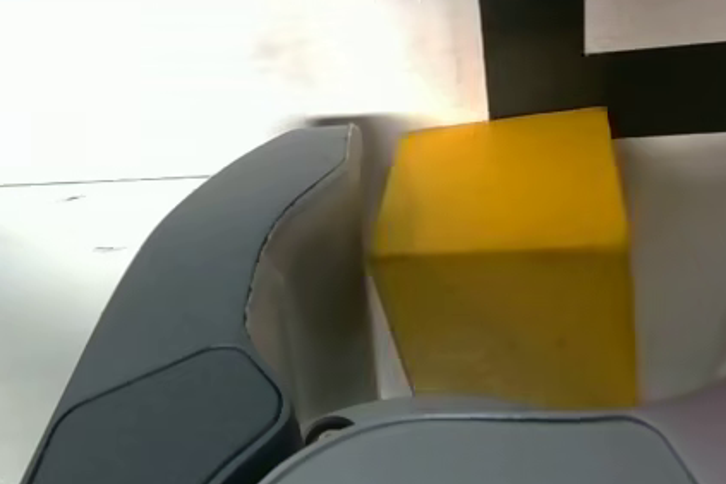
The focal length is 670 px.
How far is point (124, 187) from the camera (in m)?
0.162
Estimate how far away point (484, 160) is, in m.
0.123
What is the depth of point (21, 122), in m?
0.156
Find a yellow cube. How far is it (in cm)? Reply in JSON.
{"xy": [505, 263], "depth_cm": 10.6}
